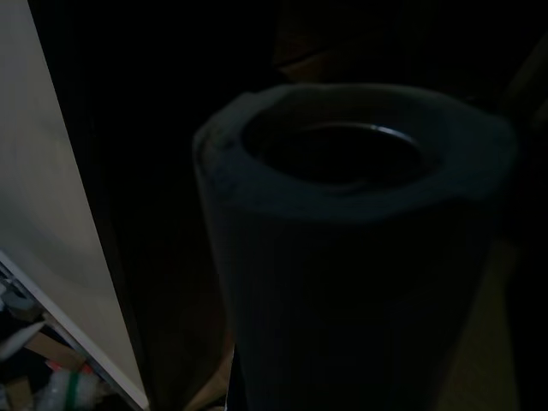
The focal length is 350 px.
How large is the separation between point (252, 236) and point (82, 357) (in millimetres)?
970

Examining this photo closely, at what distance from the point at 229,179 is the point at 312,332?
0.034 meters

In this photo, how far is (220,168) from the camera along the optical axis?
7.0 cm

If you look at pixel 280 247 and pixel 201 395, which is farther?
pixel 201 395

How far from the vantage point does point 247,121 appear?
86 mm

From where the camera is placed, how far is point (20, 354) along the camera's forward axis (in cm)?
85.1

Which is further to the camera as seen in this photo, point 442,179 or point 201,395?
point 201,395

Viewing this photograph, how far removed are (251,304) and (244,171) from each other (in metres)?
0.027

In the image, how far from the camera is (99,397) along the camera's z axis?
825 mm

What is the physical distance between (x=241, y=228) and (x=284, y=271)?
1.1 centimetres

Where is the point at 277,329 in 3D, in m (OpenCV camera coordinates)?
(0.001, 0.025, 0.069)

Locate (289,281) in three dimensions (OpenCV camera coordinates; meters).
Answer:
(0.003, 0.015, 0.063)

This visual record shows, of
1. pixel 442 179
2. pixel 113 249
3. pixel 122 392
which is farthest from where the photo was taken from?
pixel 122 392

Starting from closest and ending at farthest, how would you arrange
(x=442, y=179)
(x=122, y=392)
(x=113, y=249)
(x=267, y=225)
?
(x=267, y=225)
(x=442, y=179)
(x=113, y=249)
(x=122, y=392)

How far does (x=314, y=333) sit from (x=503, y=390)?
109.8cm

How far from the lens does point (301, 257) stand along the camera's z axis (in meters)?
0.061

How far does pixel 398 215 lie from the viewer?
6.3 centimetres

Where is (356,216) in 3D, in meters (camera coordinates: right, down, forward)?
(0.014, 0.003, 0.061)

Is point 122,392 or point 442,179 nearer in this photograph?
point 442,179

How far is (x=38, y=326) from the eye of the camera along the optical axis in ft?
2.862

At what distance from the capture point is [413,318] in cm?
8.5

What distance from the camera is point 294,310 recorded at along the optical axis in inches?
2.58
